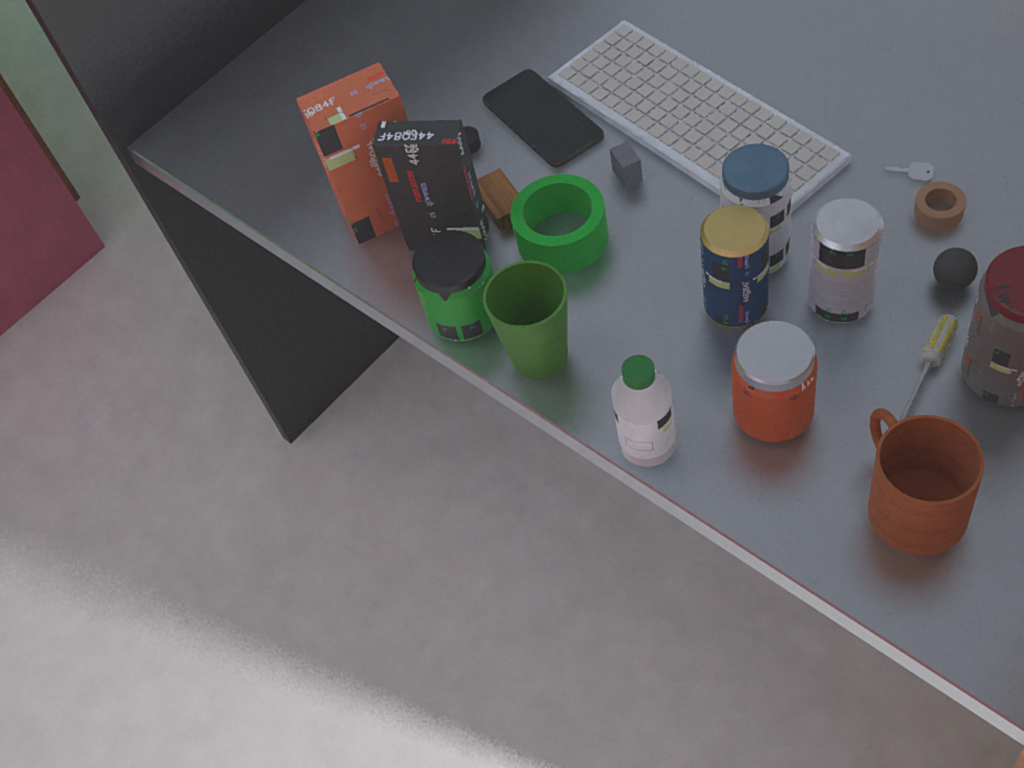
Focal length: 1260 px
Input: the key at x=916, y=171 further from lens than point x=256, y=408
Output: No
Input: Point x=809, y=174 is it farther from camera than the can at x=844, y=259?
Output: Yes
Input: How much distance separates the camera from the screwdriver at x=933, y=354?
Output: 4.0 feet
Input: Looking at this photo, is point x=910, y=439 or point x=581, y=111 farther from where the picture was taken?
Output: Point x=581, y=111
